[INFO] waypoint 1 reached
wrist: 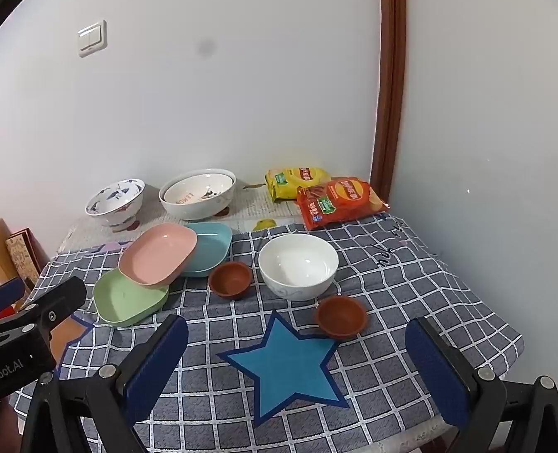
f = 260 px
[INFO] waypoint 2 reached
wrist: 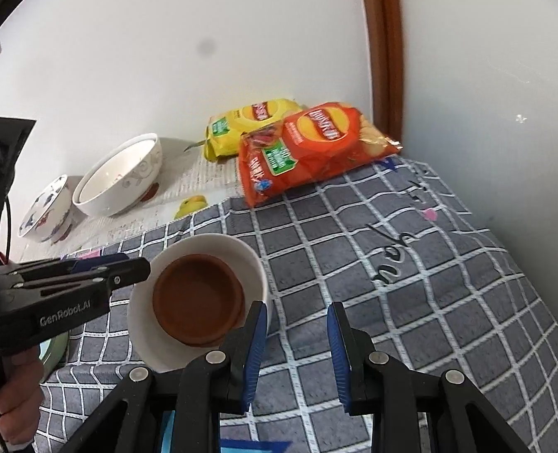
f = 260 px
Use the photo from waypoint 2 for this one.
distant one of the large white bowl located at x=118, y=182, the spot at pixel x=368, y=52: the spot at pixel x=368, y=52
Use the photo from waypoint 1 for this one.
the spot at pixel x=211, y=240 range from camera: 0.517 m
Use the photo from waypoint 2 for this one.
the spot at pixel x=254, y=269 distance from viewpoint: 0.190 m
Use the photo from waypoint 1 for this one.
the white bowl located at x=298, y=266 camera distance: 0.426 m
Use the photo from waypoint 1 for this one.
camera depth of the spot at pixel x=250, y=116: 0.641 m
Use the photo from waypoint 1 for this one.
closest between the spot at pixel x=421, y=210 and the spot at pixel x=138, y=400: the spot at pixel x=138, y=400
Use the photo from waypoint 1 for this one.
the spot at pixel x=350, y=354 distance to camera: 0.300 m
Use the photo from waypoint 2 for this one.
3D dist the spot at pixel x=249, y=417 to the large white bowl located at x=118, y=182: 0.343 m
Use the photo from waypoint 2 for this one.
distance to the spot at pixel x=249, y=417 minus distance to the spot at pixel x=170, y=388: 0.092 m
